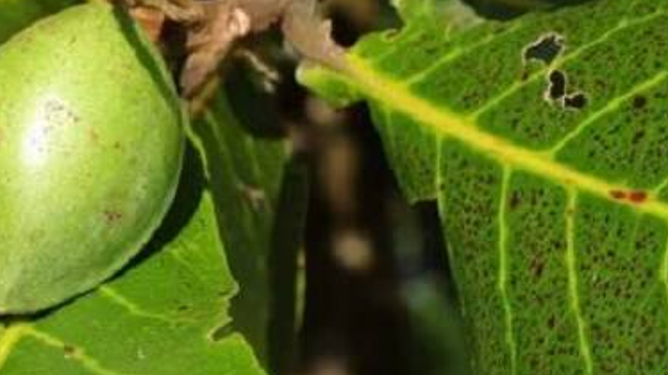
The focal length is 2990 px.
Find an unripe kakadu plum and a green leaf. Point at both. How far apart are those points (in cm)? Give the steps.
Unripe kakadu plum: pixel (59, 158), depth ≈ 40.0 cm
Green leaf: pixel (258, 213), depth ≈ 46.9 cm
Gap across the image ≈ 3.1 cm
Depth gap = 46.9 - 40.0 = 6.9 cm
Distance = √(gap across the image² + depth gap²) = √(3.1² + 6.9²) = 7.6 cm
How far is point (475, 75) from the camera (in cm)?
42.1
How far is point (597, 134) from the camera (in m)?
0.403
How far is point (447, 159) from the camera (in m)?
0.420
